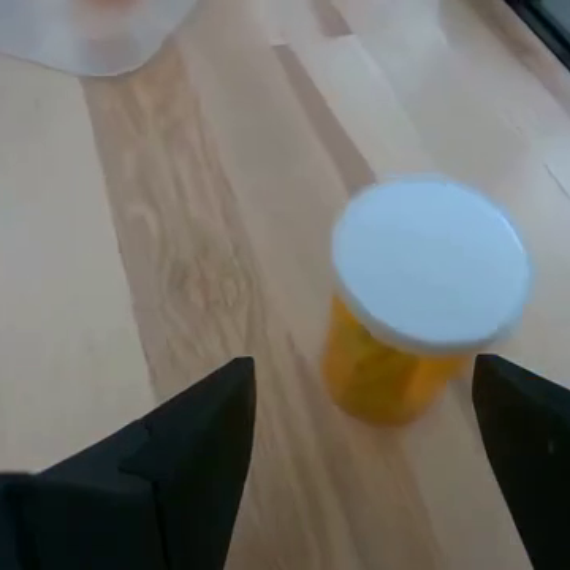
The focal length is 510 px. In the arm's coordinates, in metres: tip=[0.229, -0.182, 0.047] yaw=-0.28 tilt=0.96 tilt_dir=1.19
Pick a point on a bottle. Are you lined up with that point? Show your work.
Bottle: at (428, 271)
Spot straight below the gripper: (332, 462)
Gap right in the picture ≈ 0.014 m
Gap up in the picture ≈ 0.025 m
Picture right, in the arm's axes = (cos(yaw), sin(yaw)) = (cos(-0.28), sin(-0.28)) = (0.961, -0.276)
Picture up, in the arm's axes = (-sin(yaw), cos(yaw)) = (0.276, 0.961)
Move = gap right × picture right + gap up × picture up = 0.014 × (0.961, -0.276) + 0.025 × (0.276, 0.961) = (0.020, 0.020) m
Goal = tip + move = (0.229, -0.182) + (0.020, 0.020) = (0.249, -0.162) m
Length of the move = √(0.020² + 0.020²) = 0.028 m
Lined up (within 0.02 m)? 0.028 ≥ 0.02, so no
